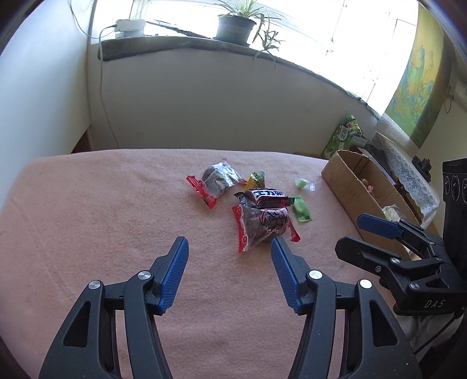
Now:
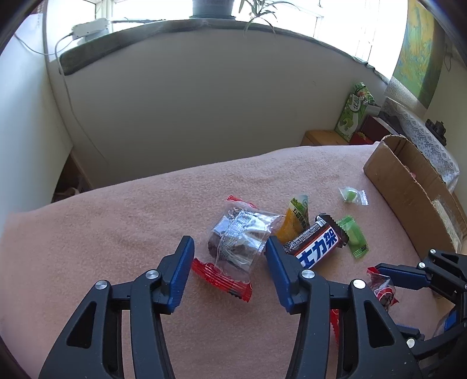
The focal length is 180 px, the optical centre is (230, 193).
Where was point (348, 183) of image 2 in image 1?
[304, 178]
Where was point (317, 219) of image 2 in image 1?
[271, 188]
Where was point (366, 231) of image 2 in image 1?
[312, 209]
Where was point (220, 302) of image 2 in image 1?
[199, 219]
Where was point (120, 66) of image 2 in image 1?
[149, 66]
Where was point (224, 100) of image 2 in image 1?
[226, 113]
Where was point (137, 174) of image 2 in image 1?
hidden
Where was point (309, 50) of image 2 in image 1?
[307, 81]
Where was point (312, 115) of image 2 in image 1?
[301, 138]
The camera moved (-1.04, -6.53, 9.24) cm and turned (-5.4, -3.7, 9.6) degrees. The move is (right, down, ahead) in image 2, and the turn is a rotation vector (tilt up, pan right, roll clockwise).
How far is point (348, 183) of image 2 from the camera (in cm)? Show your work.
Match in image 1: (304, 178)
Lens distortion: too large to triangulate
Depth ≈ 19.9 cm
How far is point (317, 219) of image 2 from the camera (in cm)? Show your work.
Match in image 1: (271, 188)
Lens distortion: too large to triangulate
Depth ≈ 15.2 cm
